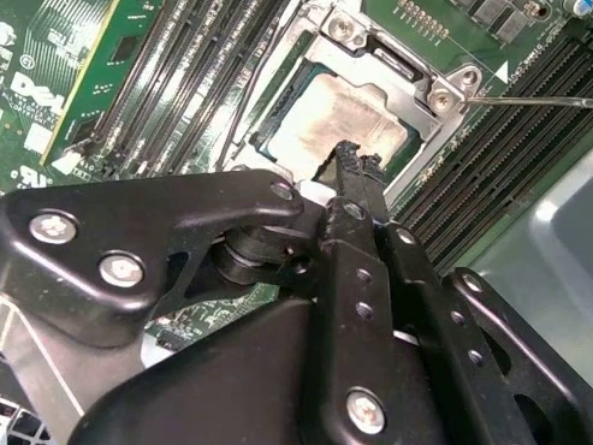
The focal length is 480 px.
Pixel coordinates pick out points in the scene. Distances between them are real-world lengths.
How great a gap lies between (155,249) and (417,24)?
0.435ft

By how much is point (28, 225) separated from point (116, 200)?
0.054 feet

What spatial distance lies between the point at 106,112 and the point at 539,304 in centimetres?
17.8

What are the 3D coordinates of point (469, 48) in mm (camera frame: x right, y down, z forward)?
(63, -63, 169)

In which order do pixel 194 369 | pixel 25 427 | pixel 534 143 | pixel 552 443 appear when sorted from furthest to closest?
pixel 25 427, pixel 534 143, pixel 552 443, pixel 194 369

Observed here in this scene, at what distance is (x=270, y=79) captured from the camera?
0.176m

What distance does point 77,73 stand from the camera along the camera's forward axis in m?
0.177

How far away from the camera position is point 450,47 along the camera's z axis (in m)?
0.169

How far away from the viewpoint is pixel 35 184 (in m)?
0.204

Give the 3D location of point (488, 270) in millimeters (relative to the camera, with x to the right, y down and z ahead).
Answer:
(87, 21, 212)

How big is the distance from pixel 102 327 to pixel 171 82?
0.129 metres

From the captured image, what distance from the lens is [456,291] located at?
0.114 m

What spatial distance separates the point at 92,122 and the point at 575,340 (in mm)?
185

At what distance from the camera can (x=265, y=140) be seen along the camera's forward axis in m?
0.186

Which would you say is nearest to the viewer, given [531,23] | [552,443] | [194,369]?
[194,369]

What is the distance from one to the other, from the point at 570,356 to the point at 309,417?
13.4cm

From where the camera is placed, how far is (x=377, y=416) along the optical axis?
63 mm

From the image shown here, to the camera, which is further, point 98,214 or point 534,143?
point 534,143

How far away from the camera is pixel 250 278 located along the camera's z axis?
0.110 m

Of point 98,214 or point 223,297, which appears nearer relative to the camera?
point 98,214

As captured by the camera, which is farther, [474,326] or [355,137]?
[355,137]

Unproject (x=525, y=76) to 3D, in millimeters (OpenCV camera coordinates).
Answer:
(86, -55, 174)

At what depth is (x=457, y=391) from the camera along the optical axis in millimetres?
75
